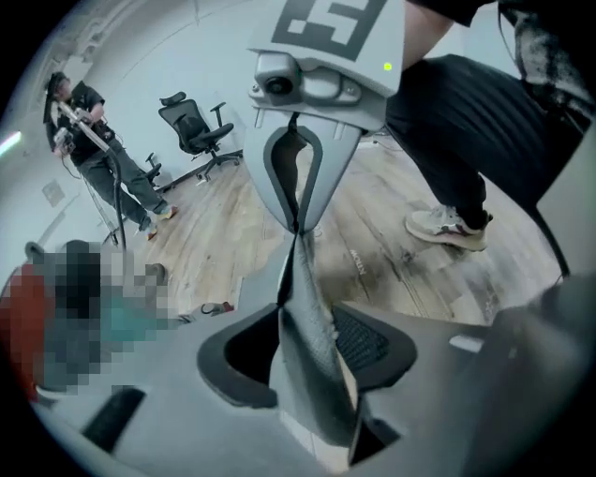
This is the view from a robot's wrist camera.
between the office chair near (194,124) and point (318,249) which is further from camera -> the office chair near (194,124)
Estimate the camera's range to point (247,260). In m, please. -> 0.515 m
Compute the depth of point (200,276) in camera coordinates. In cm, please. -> 51.1 cm
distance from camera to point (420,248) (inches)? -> 14.4 in
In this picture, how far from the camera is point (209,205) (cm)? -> 92.7 cm
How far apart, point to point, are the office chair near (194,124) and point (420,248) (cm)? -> 238.5 cm
